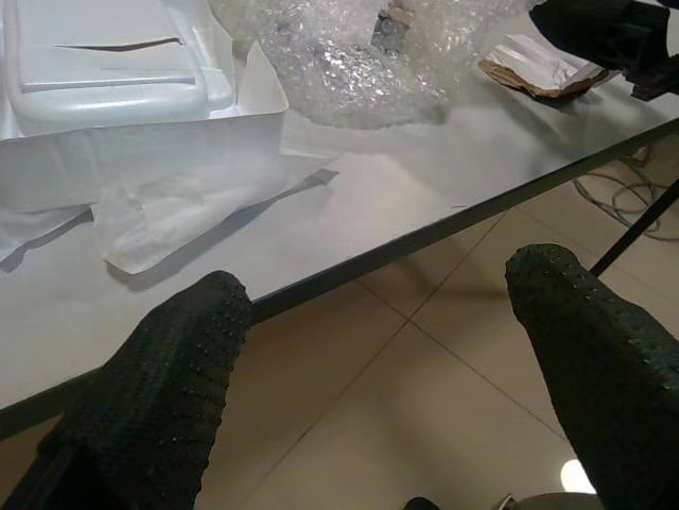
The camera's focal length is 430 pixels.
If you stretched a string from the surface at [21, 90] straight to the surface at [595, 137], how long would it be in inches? 10.7 in.
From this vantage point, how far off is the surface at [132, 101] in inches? 5.8 in.
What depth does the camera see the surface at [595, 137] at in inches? 9.7 in.
